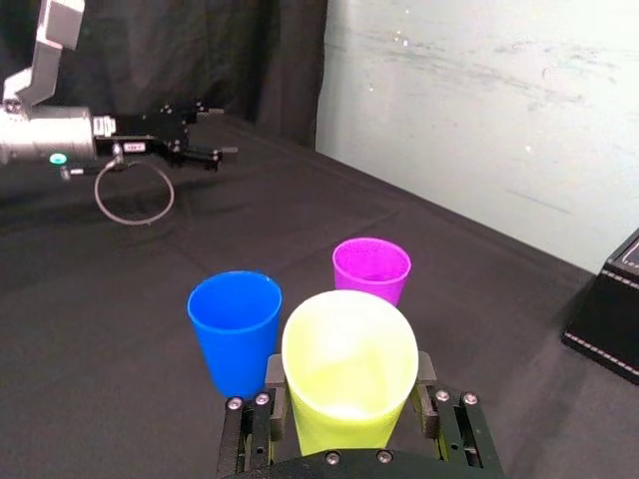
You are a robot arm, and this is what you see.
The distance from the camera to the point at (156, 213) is 528 mm.
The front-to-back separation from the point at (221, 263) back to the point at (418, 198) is 167 mm.
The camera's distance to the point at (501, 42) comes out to 698 mm.
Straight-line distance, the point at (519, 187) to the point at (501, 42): 264 mm.
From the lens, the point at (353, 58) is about 961 mm away.
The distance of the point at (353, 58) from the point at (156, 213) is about 671 mm.
